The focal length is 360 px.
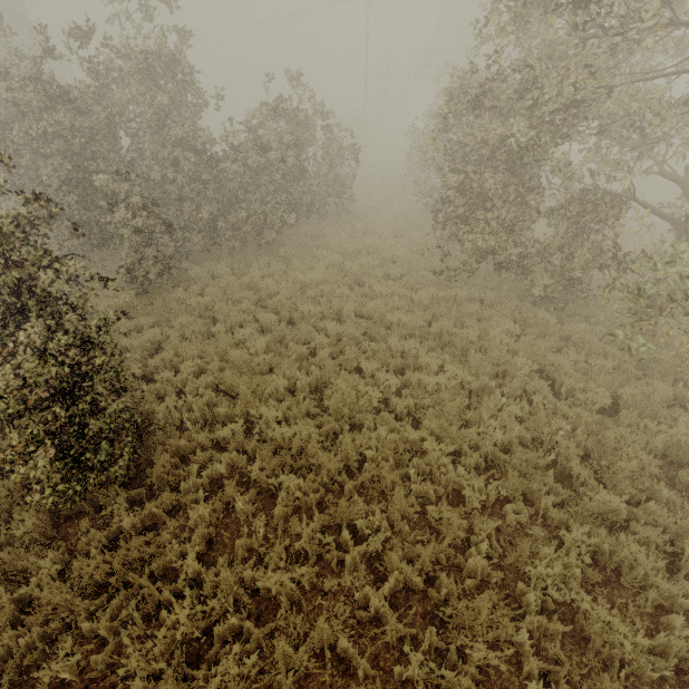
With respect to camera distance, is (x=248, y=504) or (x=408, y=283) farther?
(x=408, y=283)

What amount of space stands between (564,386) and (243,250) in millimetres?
11447

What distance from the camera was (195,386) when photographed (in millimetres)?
7321

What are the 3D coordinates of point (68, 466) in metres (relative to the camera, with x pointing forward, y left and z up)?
(4.23, 3.31, -1.46)

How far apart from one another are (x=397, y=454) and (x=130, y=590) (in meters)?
4.03

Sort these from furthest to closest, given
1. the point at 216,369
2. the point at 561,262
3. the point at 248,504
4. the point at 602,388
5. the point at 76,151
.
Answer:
the point at 76,151
the point at 561,262
the point at 216,369
the point at 602,388
the point at 248,504

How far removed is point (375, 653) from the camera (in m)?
3.95

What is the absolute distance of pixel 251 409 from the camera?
624 cm

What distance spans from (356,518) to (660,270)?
265 inches

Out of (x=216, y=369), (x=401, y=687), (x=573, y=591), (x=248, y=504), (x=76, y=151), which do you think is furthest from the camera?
(x=76, y=151)

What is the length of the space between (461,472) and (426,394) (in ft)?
5.47

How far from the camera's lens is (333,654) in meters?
3.94

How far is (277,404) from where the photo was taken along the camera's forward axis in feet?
22.4

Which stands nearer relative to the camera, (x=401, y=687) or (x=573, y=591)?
(x=401, y=687)

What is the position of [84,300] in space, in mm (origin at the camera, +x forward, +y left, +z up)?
(5684, 4177, 705)

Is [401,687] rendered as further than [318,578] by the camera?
No

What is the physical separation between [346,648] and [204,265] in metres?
10.6

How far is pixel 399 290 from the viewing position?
10705 mm

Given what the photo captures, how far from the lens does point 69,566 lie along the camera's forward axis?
461cm

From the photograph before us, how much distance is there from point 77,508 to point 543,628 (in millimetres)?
6412

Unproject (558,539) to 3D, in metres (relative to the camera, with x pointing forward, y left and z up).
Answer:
(4.98, -2.97, -2.71)

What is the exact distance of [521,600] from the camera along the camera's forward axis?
4.37 m
